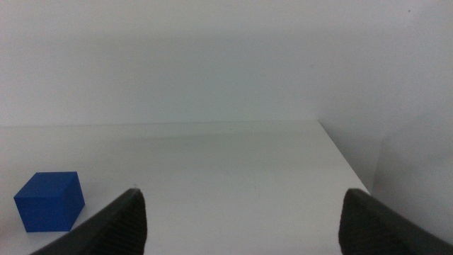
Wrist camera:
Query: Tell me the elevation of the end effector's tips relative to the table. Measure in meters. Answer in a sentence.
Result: I'd estimate 0.184 metres.
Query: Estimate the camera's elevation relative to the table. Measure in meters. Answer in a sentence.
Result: The camera is at 0.262 metres.
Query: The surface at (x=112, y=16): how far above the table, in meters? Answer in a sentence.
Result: Its height is 0.210 metres.
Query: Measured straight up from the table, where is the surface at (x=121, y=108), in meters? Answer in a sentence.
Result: Its height is 0.034 metres.
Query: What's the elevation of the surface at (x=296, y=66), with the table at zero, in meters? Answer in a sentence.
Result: It's 0.116 metres up.
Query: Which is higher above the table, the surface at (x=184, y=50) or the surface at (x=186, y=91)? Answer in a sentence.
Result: It's the surface at (x=184, y=50).
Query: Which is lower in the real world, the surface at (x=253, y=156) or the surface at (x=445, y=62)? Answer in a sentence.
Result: It's the surface at (x=253, y=156).
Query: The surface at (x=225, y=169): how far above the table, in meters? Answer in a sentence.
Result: Its height is 0.000 metres.
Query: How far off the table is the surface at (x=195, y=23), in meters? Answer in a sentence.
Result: It's 0.197 metres up.
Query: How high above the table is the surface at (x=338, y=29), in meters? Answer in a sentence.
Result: Its height is 0.184 metres.
